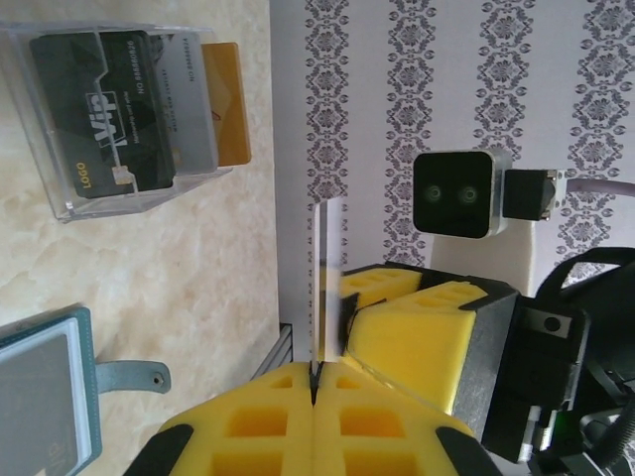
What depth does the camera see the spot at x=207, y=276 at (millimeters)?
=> 415 millimeters
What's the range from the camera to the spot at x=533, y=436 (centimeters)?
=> 15.7 centimeters
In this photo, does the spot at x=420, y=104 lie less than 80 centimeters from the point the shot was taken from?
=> yes
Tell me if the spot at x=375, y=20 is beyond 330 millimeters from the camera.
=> yes
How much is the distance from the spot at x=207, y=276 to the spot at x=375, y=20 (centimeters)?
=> 47.4 centimeters
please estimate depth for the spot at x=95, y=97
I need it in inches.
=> 8.5 inches
